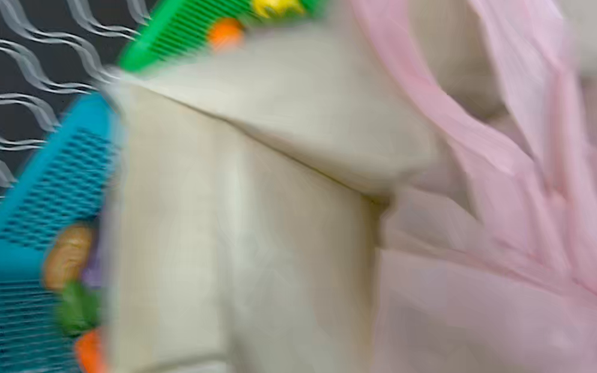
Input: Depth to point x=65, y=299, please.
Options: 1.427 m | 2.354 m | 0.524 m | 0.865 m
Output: 0.524 m
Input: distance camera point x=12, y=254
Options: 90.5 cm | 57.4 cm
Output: 57.4 cm
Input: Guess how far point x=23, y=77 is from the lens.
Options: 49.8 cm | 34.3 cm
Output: 49.8 cm
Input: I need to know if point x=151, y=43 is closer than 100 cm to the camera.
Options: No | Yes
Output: Yes
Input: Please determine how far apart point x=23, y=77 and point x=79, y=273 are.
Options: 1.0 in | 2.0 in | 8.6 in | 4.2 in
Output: 8.6 in
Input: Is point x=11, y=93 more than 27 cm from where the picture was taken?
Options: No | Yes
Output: Yes
